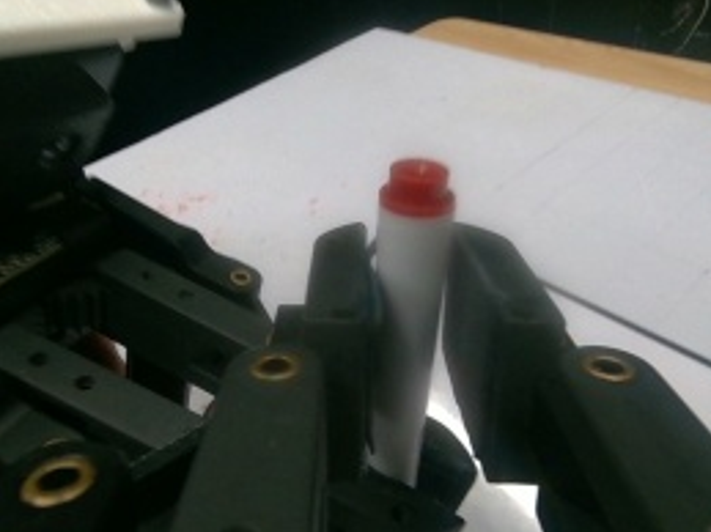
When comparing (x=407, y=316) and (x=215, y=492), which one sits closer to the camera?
(x=215, y=492)

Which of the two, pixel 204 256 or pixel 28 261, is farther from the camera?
pixel 204 256

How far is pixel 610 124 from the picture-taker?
38.1 cm

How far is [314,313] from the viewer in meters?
0.08

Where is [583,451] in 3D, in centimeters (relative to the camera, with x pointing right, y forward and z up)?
(2.3, 6.0, -1.9)

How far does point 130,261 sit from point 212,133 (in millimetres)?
351

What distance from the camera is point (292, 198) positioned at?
0.38 m

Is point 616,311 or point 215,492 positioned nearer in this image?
point 215,492

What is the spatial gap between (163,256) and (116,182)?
318 mm

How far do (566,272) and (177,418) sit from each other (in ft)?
0.73

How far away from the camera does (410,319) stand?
0.09 m

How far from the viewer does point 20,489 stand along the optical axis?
55 millimetres

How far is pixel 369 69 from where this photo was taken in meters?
0.51

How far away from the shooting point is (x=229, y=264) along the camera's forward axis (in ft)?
0.49

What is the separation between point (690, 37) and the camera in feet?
5.41

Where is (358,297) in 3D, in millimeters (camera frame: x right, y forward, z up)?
(0, 79, -4)

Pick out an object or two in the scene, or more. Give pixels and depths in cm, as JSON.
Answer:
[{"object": "white barrel", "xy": [413, 300], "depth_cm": 8.9}]

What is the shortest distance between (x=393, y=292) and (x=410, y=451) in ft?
0.10
